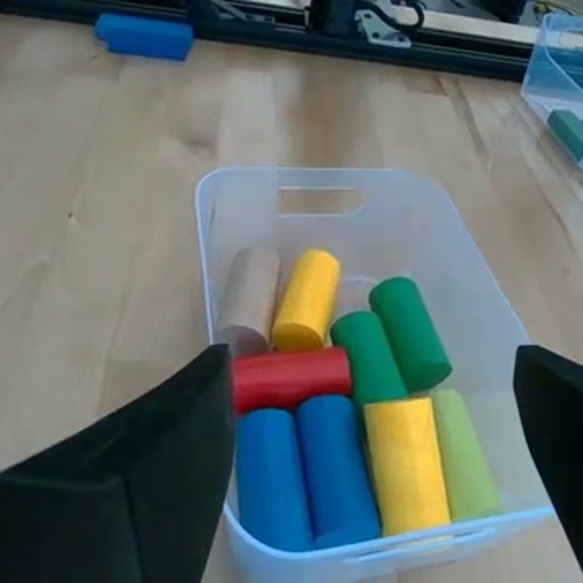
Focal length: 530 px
1. Which way should I push the green block @ (475, 502) to get it farther from the long blue block @ (345, 512): left or right, from the camera's view?
Right.
2. If the wrist camera were aimed at the long blue block @ (345, 512), which way should it pan to aim at the green block @ (475, 502), left or right?
Right.
